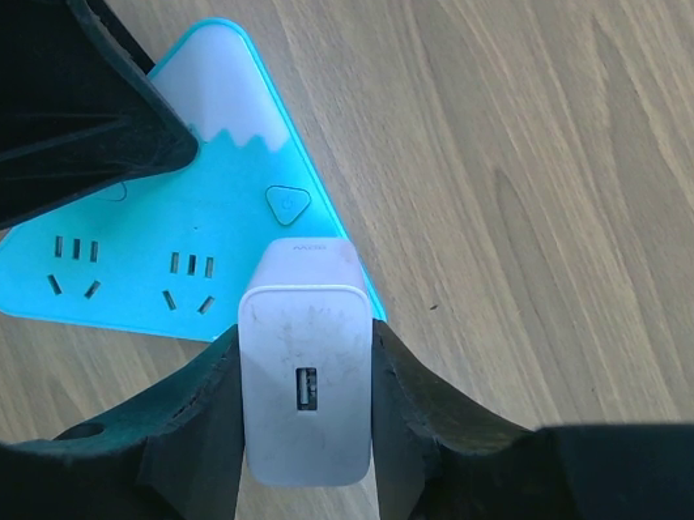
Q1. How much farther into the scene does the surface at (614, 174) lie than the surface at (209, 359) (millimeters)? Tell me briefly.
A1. Looks like 135 mm.

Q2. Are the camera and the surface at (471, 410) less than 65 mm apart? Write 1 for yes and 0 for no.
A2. 0

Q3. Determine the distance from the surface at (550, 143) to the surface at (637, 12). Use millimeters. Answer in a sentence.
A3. They're about 79 mm apart.

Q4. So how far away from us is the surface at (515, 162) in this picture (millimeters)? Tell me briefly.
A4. Estimated at 241 mm.

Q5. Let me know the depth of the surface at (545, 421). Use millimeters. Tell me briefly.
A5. Somewhere near 236 mm.

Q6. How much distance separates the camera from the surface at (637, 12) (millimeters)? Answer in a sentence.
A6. That's 252 mm.

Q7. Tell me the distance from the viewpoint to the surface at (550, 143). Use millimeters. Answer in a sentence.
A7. It's 243 mm away.

